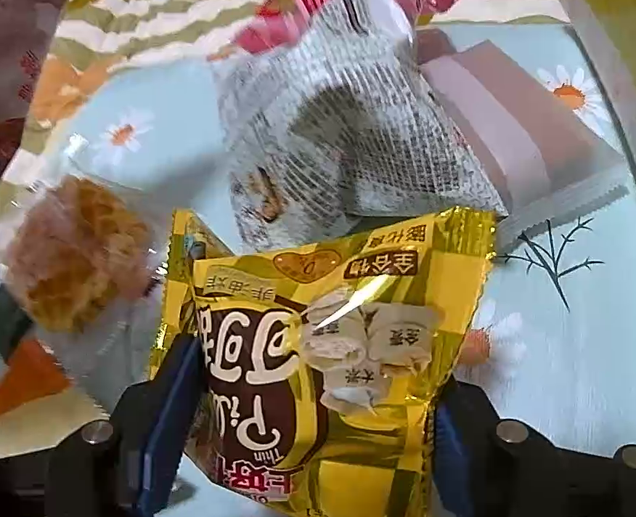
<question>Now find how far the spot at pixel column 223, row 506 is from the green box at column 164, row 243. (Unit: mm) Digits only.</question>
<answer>not in the image</answer>
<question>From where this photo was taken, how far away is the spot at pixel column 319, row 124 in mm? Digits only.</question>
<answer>136</answer>
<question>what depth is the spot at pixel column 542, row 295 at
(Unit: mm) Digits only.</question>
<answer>152</answer>
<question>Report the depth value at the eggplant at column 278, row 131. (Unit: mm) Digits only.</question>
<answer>no eggplant visible</answer>
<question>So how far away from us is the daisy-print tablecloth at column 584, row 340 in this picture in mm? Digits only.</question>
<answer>139</answer>
